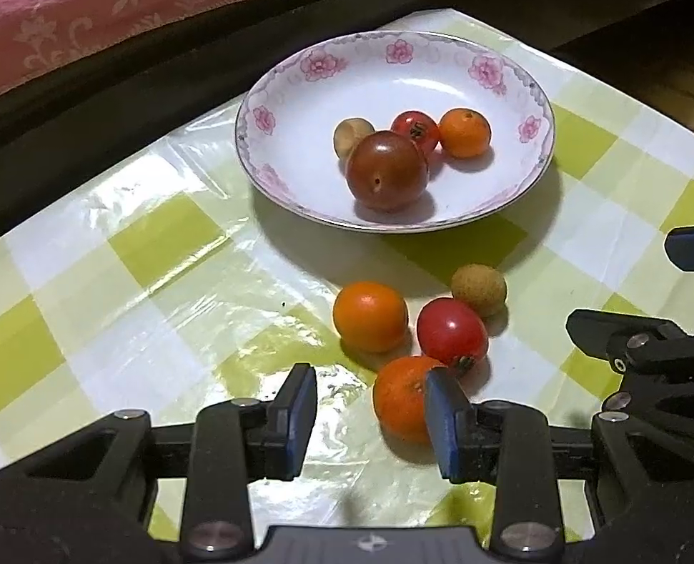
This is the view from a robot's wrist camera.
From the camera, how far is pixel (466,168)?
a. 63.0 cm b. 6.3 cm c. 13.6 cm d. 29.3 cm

d. 29.3 cm

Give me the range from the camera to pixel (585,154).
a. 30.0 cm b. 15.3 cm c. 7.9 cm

a. 30.0 cm

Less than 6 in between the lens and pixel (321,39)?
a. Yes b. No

b. No

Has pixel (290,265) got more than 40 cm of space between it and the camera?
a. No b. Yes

a. No

